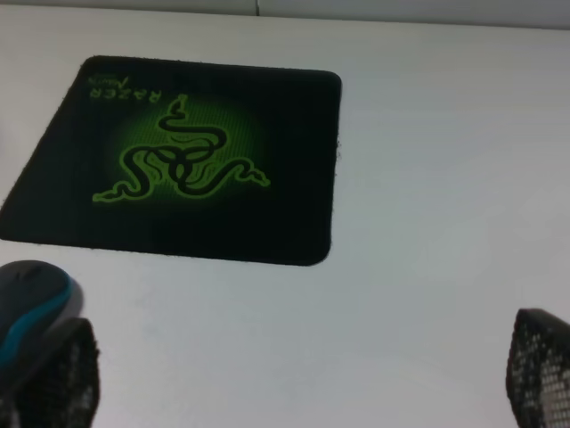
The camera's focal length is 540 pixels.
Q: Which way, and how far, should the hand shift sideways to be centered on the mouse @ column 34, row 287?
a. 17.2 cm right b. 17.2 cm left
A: b.
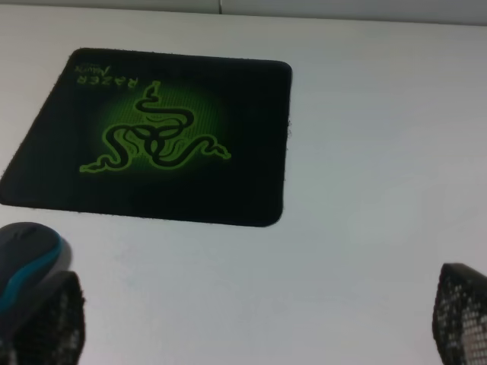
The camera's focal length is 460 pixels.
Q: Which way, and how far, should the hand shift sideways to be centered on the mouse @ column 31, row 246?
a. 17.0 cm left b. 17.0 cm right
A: a.
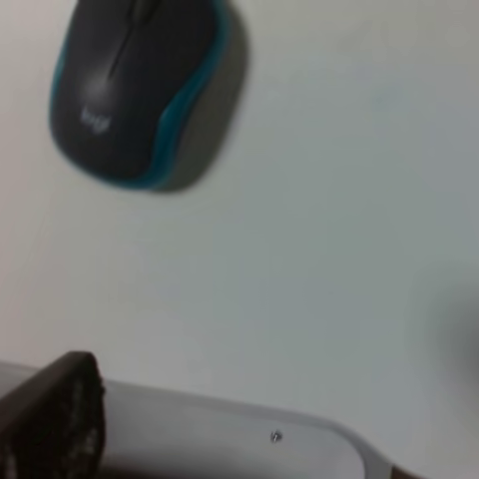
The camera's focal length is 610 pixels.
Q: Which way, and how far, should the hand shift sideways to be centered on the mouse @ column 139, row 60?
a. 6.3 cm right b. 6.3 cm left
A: b.
